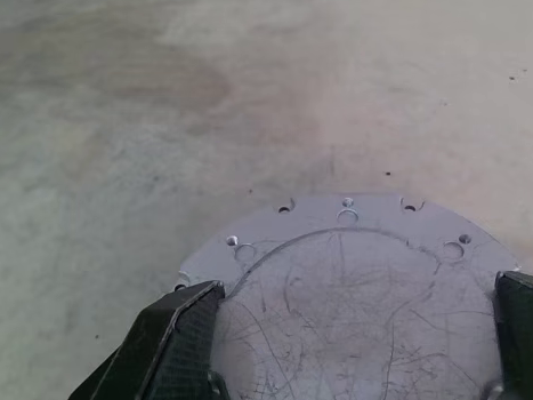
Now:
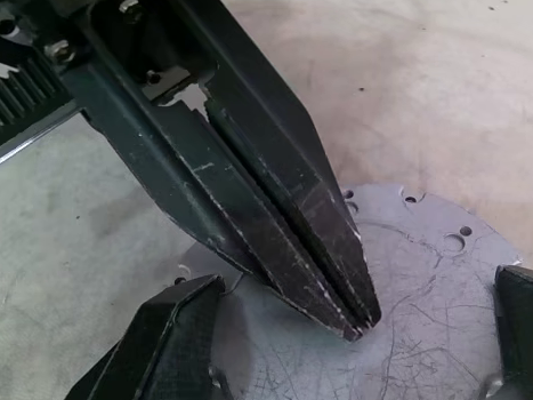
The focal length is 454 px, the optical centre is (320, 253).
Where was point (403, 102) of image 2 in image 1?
[432, 183]
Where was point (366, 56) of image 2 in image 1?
[389, 137]
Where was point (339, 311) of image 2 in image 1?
moved
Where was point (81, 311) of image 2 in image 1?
out of view
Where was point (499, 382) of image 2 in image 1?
moved
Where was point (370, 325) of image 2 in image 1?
moved
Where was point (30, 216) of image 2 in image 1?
[47, 336]
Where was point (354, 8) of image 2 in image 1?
[370, 89]
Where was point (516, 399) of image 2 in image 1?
moved
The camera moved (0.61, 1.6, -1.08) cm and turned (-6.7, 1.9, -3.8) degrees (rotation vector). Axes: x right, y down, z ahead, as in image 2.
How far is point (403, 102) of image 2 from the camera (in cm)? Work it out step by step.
Match in image 1: (432, 183)
Lens distortion: small
Corrected for the turn = (432, 183) rotated by (6.7, -1.9, 3.8) degrees = (425, 136)
Disparity in y = 136 - 102 = 34 px
Pixels from centre = 136 - 253 = -117 px
Depth = (focal length * move down - pixels from centre * move ahead) / disparity = (454 * 1.6 - (-117) * (-1.08)) / 34 = (726.4 - 126.36) / 34 = 600.04 / 34 = 17.6 cm
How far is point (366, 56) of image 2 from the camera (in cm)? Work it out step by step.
Match in image 1: (389, 137)
Lens distortion: small
Corrected for the turn = (389, 137) rotated by (6.7, -1.9, 3.8) degrees = (386, 84)
Disparity in y = 84 - 56 = 28 px
Pixels from centre = 84 - 253 = -169 px
Depth = (focal length * move down - pixels from centre * move ahead) / disparity = (454 * 1.6 - (-169) * (-1.08)) / 28 = (726.4 - 182.52) / 28 = 543.88 / 28 = 19.4 cm
